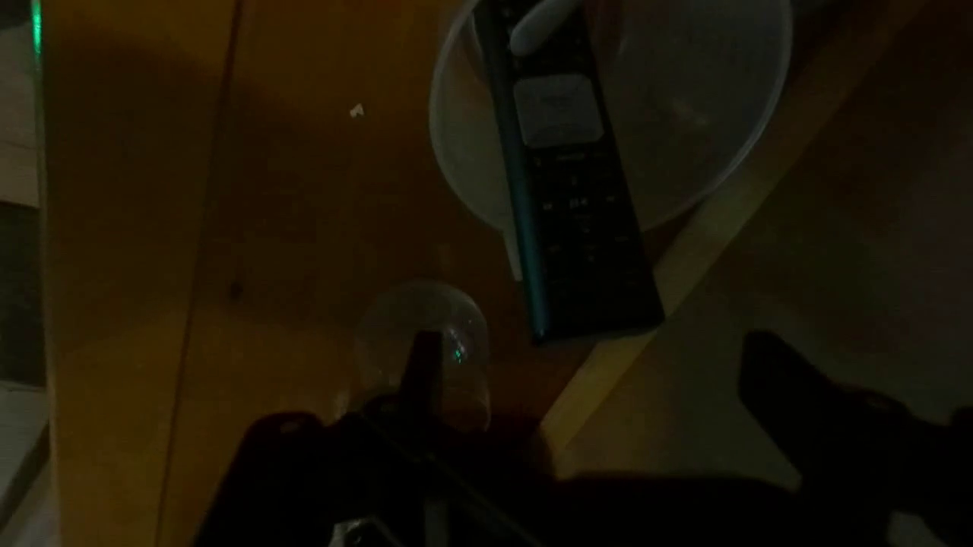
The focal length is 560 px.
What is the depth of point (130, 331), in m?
0.387
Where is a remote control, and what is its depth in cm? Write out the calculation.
Pixel: (589, 283)
Opposite edges: (507, 175), (618, 154)
Apparent size = √((618 − 507)² + (175 − 154)²) = 113 px
Real size ≈ 4.6 cm
Distance = focal length × real size ÷ apparent size = 560 × 4.6 ÷ 113 = 22.8 cm
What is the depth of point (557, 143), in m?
0.229
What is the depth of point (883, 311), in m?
0.280
